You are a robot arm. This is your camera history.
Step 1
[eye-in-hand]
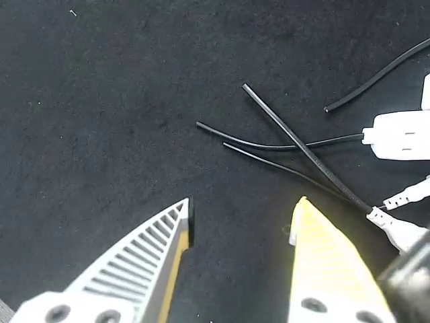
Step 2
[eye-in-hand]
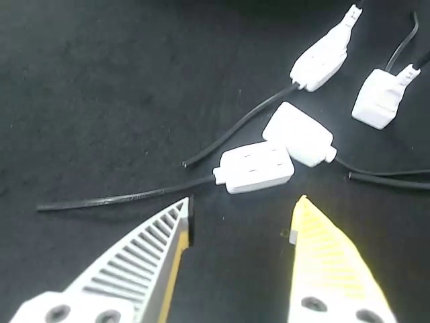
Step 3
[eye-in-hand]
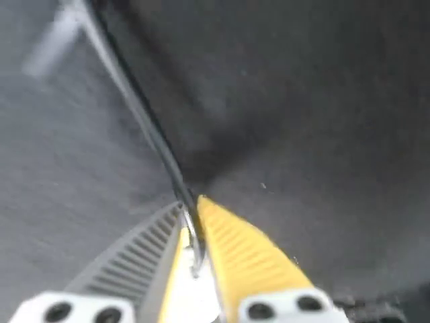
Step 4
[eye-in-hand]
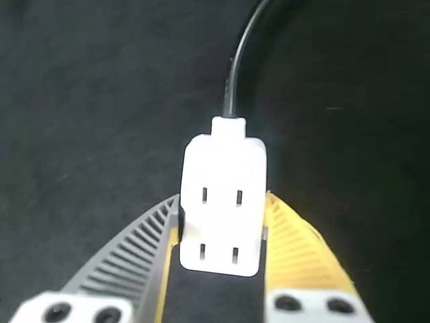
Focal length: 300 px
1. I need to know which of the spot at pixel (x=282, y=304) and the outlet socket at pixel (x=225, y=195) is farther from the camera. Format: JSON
{"estimate": "outlet socket at pixel (x=225, y=195)"}
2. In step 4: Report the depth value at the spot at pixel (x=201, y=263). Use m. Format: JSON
{"estimate_m": 0.106}
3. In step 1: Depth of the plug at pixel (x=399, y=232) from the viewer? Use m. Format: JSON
{"estimate_m": 0.203}
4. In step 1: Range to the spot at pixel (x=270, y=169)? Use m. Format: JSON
{"estimate_m": 0.237}
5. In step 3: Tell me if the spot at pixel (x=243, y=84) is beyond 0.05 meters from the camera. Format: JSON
{"estimate": true}
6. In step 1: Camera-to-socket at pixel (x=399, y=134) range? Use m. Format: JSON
{"estimate_m": 0.203}
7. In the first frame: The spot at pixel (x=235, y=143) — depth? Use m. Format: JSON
{"estimate_m": 0.244}
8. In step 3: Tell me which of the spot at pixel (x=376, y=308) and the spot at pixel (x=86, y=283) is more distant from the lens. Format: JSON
{"estimate": "spot at pixel (x=376, y=308)"}
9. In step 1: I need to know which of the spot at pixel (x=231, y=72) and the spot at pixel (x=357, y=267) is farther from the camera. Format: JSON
{"estimate": "spot at pixel (x=231, y=72)"}
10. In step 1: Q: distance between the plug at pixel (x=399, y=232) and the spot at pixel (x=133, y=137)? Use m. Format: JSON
{"estimate_m": 0.210}
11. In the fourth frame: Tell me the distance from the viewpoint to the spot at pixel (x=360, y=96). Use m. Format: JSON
{"estimate_m": 0.114}
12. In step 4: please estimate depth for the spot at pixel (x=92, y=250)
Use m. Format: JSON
{"estimate_m": 0.137}
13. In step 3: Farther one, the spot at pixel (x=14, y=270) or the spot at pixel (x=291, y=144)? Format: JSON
{"estimate": "spot at pixel (x=14, y=270)"}
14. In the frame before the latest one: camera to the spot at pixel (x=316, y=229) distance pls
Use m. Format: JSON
{"estimate_m": 0.157}
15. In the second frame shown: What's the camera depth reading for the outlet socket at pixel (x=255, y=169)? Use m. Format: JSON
{"estimate_m": 0.211}
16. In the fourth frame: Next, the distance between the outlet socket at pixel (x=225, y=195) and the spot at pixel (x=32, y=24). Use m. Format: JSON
{"estimate_m": 0.097}
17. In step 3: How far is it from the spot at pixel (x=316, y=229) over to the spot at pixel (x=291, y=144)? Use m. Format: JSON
{"estimate_m": 0.066}
